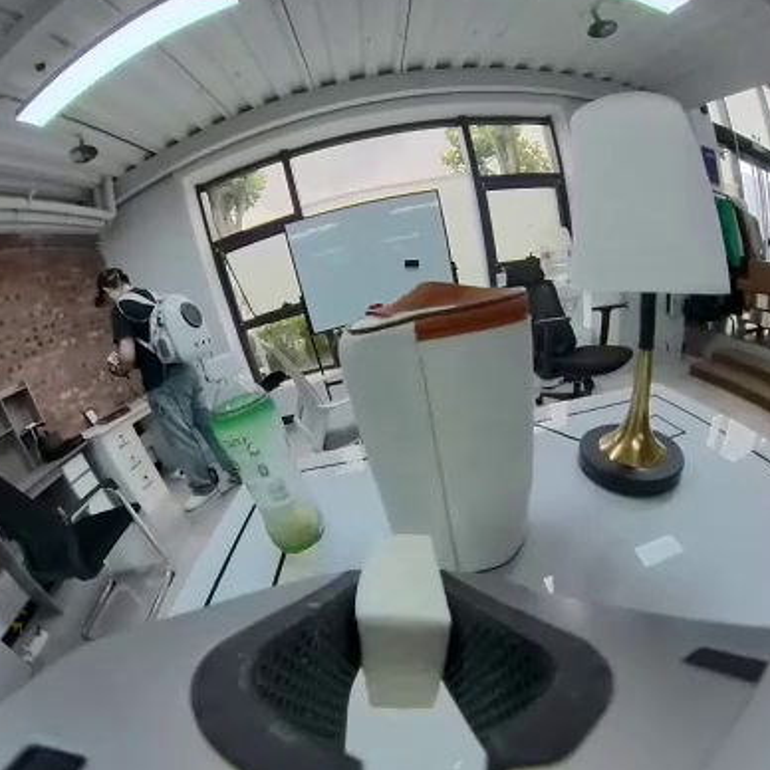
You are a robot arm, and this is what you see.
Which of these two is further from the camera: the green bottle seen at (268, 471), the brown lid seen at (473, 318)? Probably the green bottle.
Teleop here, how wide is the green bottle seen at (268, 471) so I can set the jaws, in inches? It's about 2.1 in across.
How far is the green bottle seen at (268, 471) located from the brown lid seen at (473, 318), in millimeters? roughly 224 mm
